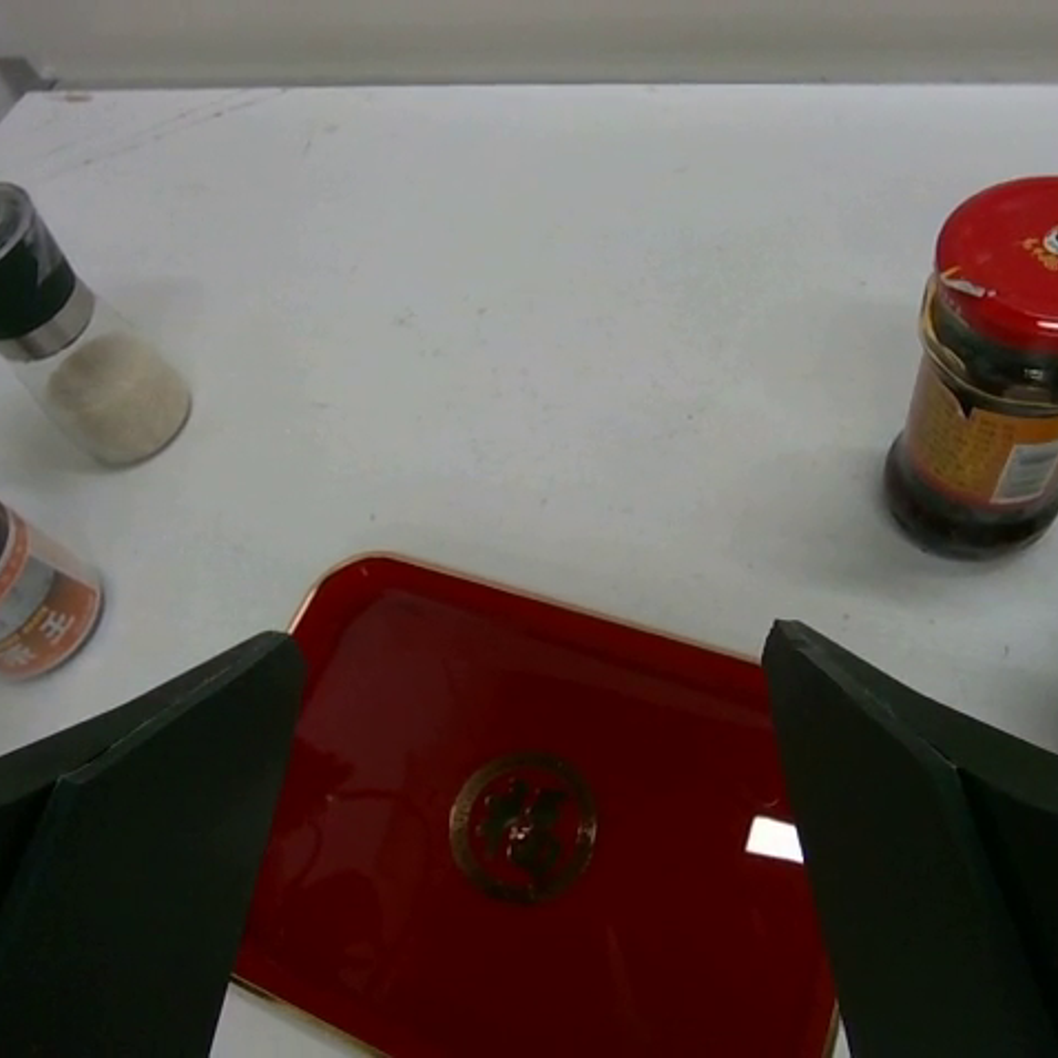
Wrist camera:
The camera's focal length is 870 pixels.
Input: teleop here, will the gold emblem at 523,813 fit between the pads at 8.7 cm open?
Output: yes
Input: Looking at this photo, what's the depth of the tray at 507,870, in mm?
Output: That's 314 mm.
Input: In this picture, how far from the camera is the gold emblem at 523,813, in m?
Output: I'd say 0.324 m.
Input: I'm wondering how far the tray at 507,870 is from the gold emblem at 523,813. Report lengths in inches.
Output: ~0.8 in
